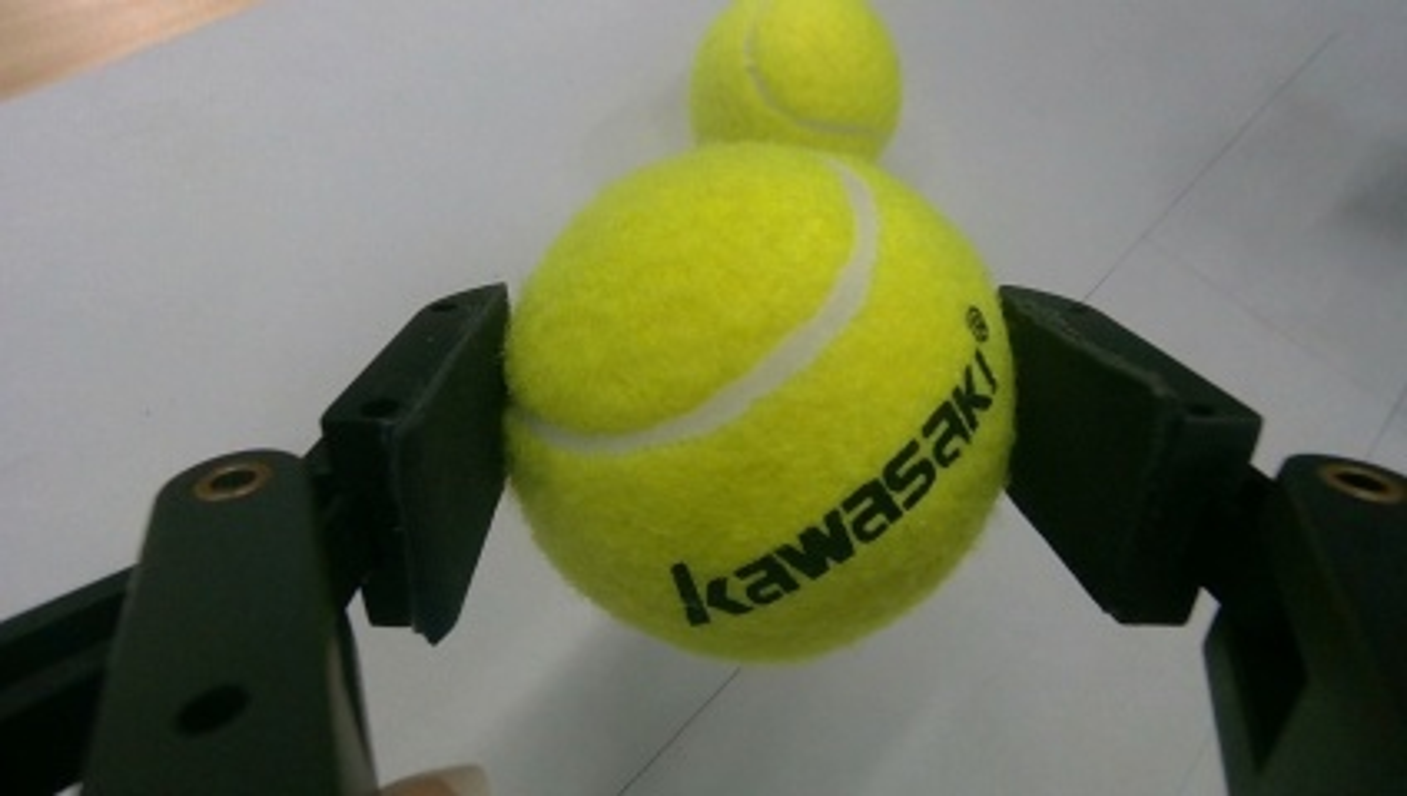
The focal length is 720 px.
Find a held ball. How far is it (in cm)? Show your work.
Location: (798, 67)
Edge pixels: (691, 79), (900, 79)
Span in the image = 900 - 691 = 209 px
True span ≈ 6.1 cm
Depth = focal length · true span / span in the image = 720 · 6.1 / 209 = 21.0 cm
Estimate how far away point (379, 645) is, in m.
0.169
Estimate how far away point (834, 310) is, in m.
0.081
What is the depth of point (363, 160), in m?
0.243
